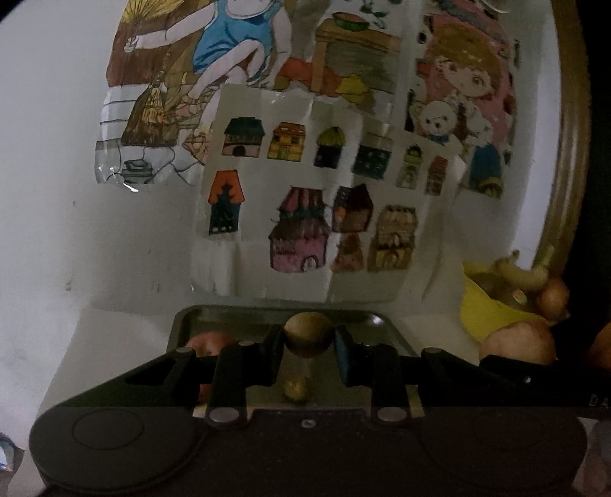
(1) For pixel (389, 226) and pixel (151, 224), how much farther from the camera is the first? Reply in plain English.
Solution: Roughly 8.3cm farther from the camera.
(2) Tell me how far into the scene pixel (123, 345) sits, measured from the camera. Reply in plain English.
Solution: I'd estimate 28.4cm.
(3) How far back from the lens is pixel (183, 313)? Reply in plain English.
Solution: 34.8cm or so.
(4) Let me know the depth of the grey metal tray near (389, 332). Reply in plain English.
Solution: It's roughly 40.5cm from the lens.
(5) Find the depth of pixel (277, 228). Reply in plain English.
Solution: 36.2cm from the camera.
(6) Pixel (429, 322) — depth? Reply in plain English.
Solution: 46.9cm.
